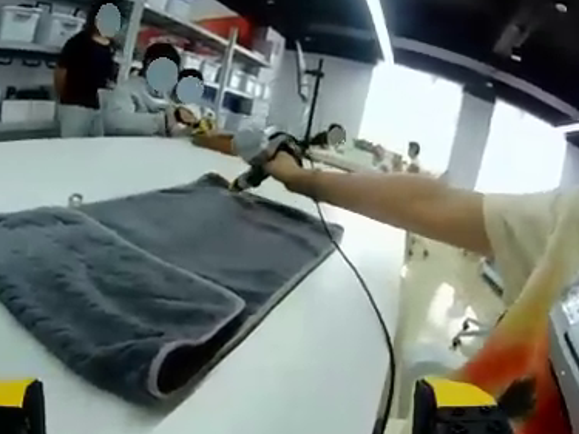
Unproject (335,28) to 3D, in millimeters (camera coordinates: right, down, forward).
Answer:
(900, -3121, 4801)

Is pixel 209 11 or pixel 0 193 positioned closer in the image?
pixel 0 193

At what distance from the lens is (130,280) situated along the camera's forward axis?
10.50 inches

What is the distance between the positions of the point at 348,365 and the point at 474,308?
115.39 inches

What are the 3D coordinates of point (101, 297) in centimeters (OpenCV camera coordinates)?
(-14.9, 6.4, 22.5)

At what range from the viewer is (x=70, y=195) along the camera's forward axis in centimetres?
45.5

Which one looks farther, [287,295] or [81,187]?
[81,187]

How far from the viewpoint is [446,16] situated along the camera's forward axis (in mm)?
3326

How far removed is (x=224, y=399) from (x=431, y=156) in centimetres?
589.3

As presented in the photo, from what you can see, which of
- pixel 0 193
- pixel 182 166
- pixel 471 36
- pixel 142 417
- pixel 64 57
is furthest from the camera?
pixel 471 36

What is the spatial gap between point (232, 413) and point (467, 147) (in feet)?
19.70

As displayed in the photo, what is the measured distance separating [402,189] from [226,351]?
35.6 cm

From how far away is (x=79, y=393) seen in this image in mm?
147

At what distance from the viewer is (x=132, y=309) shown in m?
0.23

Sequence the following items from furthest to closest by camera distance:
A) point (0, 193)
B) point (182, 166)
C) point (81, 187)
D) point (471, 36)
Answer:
point (471, 36) > point (182, 166) > point (81, 187) > point (0, 193)

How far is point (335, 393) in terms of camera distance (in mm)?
223

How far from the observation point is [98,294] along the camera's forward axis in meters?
0.23

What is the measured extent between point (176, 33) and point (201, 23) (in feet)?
2.83

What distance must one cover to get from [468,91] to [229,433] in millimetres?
6258

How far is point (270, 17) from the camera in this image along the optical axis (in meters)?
4.53

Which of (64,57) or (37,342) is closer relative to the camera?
(37,342)

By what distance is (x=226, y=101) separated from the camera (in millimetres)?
4296

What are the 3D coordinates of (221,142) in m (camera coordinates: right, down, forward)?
(-0.296, -0.335, 1.420)
